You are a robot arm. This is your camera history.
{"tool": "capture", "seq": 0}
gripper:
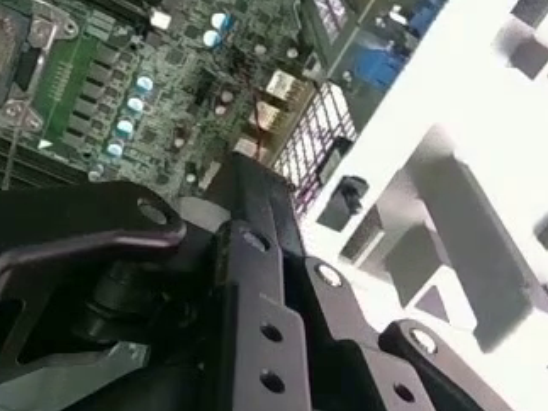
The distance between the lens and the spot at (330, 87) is 11.8 inches.
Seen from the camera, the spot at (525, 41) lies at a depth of 14.2 inches.
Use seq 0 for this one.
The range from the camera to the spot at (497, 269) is 12.1 inches.
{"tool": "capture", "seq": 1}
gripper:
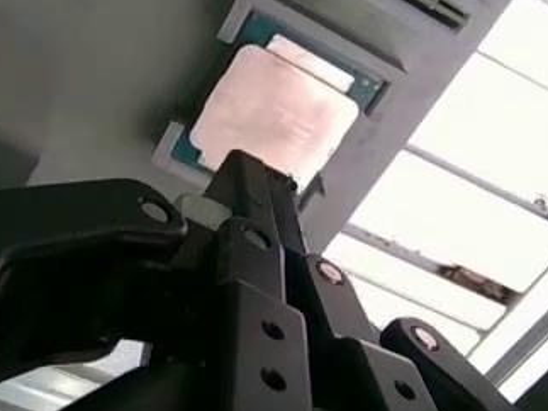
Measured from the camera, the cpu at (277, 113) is 8.3 inches away.
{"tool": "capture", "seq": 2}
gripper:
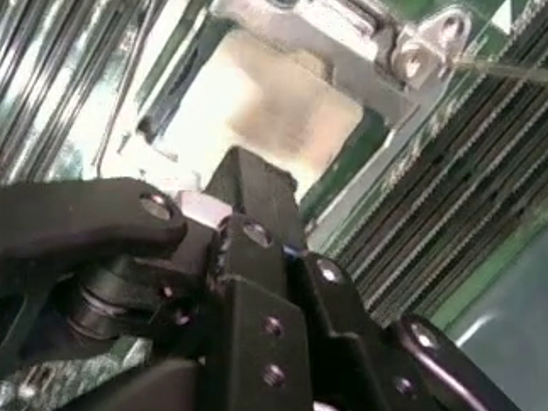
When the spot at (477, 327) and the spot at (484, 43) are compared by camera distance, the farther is the spot at (477, 327).
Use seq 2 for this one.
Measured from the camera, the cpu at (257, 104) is 7.1 inches away.
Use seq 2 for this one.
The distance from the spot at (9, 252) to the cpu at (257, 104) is 4.2 inches.
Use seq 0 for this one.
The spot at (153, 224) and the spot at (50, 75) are 10.1 inches apart.
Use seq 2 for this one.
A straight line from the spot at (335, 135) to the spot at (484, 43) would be 1.8 inches long.
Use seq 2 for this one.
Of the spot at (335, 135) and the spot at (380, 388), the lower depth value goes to the spot at (380, 388).
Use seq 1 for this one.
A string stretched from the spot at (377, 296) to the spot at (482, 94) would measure 3.5 inches.
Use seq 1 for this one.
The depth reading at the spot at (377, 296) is 10.9 inches.
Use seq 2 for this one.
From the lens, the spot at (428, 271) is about 8.4 inches away.
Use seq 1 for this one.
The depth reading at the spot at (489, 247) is 10.5 inches.
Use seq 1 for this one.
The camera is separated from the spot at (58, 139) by 8.9 inches.
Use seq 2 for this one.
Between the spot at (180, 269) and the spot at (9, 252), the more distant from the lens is the spot at (180, 269).
